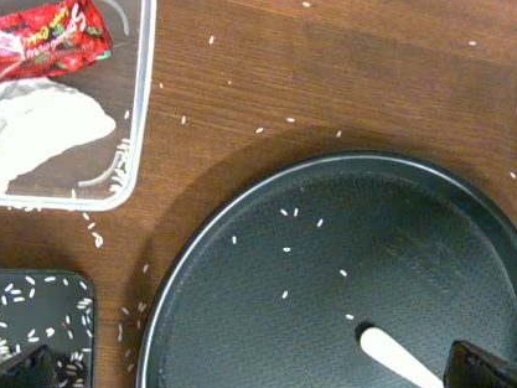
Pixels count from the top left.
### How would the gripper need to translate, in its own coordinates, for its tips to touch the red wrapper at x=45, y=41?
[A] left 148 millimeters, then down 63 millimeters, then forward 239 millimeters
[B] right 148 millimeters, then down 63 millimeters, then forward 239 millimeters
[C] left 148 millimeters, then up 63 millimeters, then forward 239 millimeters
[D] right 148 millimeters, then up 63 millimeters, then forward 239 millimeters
C

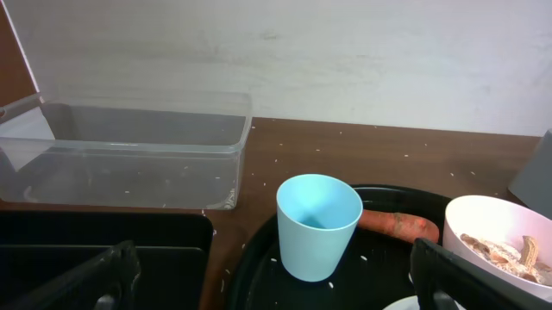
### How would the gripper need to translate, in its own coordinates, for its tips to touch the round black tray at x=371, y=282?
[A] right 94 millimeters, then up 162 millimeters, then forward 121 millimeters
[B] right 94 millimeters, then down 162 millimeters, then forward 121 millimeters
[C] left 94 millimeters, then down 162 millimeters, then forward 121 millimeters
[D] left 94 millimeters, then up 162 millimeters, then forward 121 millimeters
B

